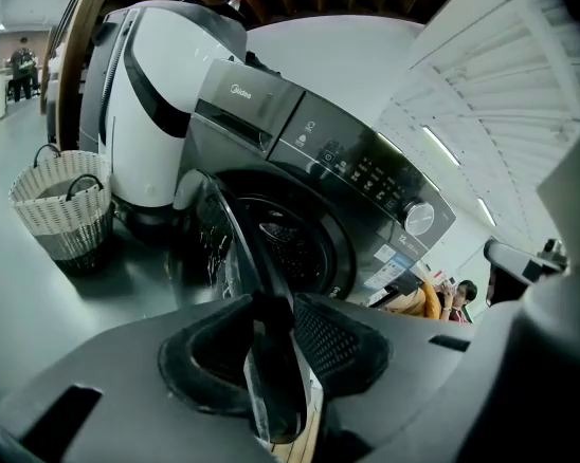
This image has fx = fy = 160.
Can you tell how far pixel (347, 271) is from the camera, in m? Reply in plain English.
Along the camera's viewing axis, pixel (347, 271) is 0.355 metres out.
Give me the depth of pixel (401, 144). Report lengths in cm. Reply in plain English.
Looking through the camera, pixel (401, 144) is about 21.3 centimetres away.
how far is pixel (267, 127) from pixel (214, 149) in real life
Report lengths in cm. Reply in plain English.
The direct distance between pixel (214, 149) and pixel (267, 127) works out to 12.1 centimetres.
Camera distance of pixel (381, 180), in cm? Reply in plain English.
The camera sees pixel (381, 180) at a depth of 24.4 centimetres.
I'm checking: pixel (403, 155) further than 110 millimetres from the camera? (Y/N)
Y
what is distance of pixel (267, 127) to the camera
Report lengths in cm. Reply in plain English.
The range from the camera to pixel (267, 127) is 23.1 centimetres.
